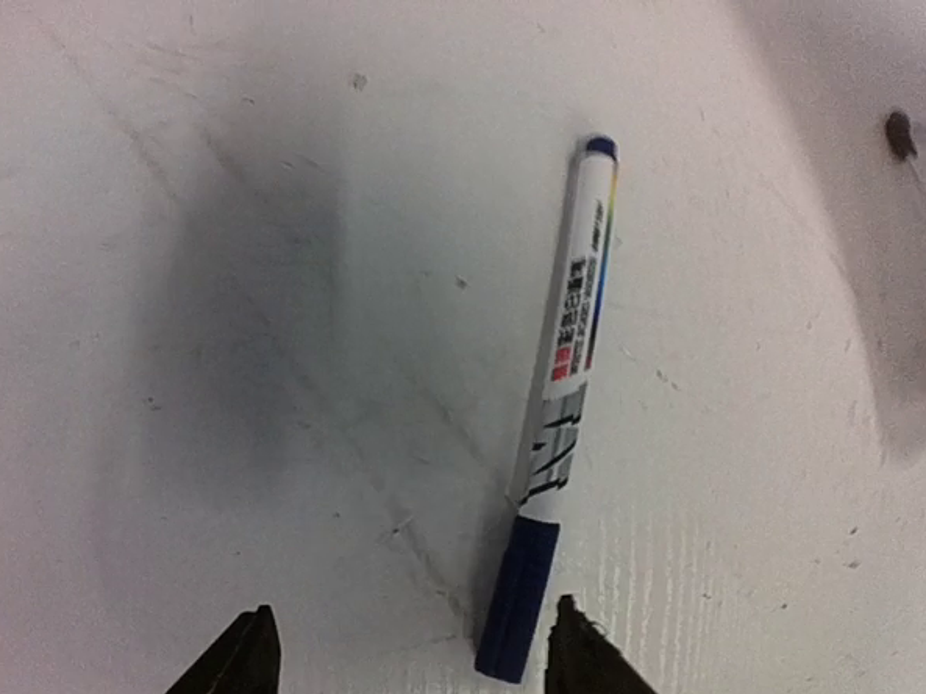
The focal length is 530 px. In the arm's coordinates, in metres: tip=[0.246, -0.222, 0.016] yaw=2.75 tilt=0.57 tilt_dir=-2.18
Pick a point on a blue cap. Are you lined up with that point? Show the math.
Blue cap: pixel (519, 600)
Where the gripper would land: (404, 598)
Error right in the image ~ 0.026 m
Error up in the image ~ 0.000 m
Image right, in the arm's axes = (cos(yaw), sin(yaw)) = (cos(2.75), sin(2.75)) = (-0.924, 0.382)
Image up, in the arm's axes = (-sin(yaw), cos(yaw)) = (-0.382, -0.924)
Move = error right * image right + error up * image up = 0.026 * (-0.924, 0.382) + 0.000 * (-0.382, -0.924) = (-0.024, 0.010) m
New position = tip + move = (0.246, -0.222) + (-0.024, 0.010) = (0.222, -0.212) m
Distance to move = sqrt((-0.024)**2 + 0.010**2) = 0.026 m
Lined up (within 0.02 m)? 0.026 >= 0.02, so no
